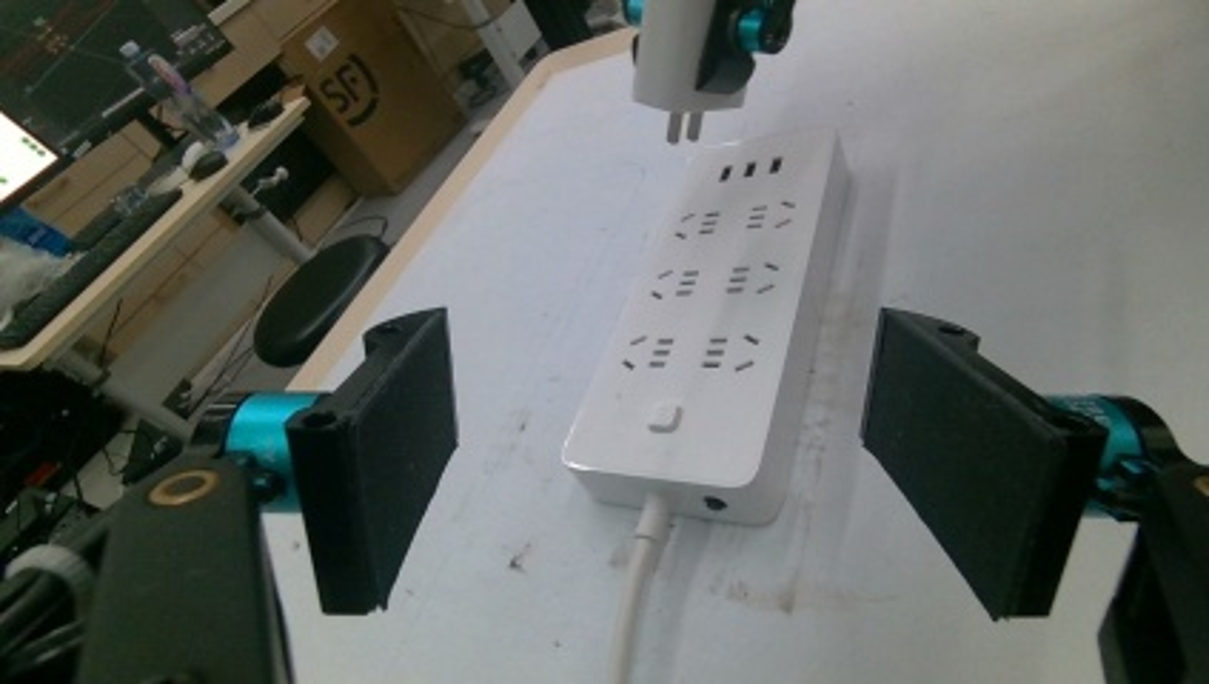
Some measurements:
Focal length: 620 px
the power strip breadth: 0.089 meters
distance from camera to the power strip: 0.241 meters
